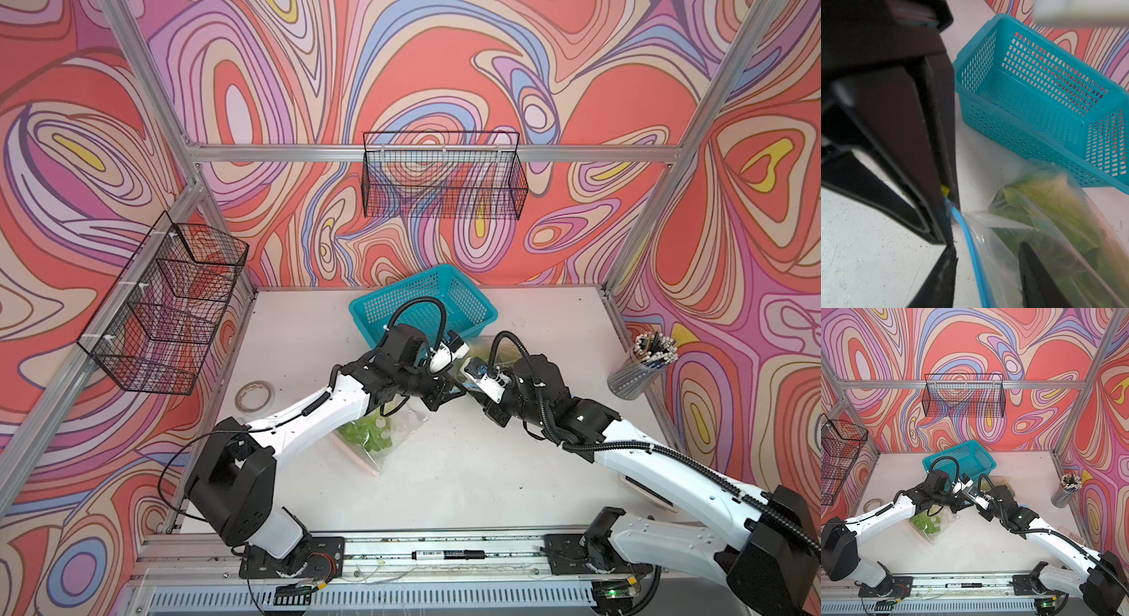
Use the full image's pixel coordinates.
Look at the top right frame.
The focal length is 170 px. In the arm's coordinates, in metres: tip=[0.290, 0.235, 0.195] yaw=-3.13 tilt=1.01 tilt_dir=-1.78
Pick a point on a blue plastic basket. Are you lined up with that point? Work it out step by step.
Blue plastic basket: at (1042, 88)
Spot straight below the gripper: (944, 255)
Gap right in the image ≈ 0.203 m
Gap up in the image ≈ 0.361 m
Image right, in the arm's axes = (cos(yaw), sin(yaw)) = (cos(-3.13), sin(-3.13)) = (-1.000, -0.012)
Image up, in the arm's axes = (-sin(yaw), cos(yaw)) = (0.012, -1.000)
Move = gap right · image right + gap up · image up = 0.203 · (-1.000, -0.012) + 0.361 · (0.012, -1.000) = (-0.199, -0.363) m
Target = tip + move = (0.290, 0.235) + (-0.199, -0.363) = (0.091, -0.128) m
Distance to move = √((-0.199)² + (-0.363)²) = 0.414 m
Lined up (within 0.02 m)? 0.414 ≥ 0.02, so no
